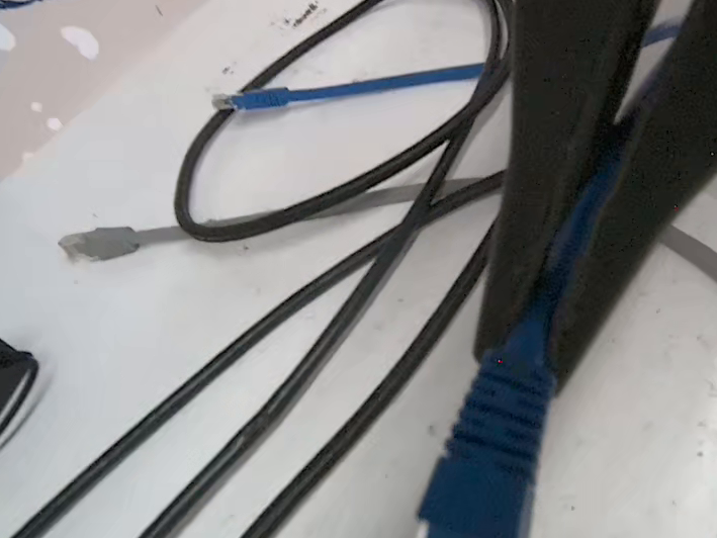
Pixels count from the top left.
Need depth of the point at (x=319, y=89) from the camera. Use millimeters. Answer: ~386mm
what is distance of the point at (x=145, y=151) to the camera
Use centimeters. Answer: ~44.8cm
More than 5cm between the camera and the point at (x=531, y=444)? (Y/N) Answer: Y
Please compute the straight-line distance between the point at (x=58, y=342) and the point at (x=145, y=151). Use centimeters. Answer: ~13.3cm
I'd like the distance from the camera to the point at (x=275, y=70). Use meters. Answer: ~0.432m
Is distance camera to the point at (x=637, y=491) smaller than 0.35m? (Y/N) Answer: Y
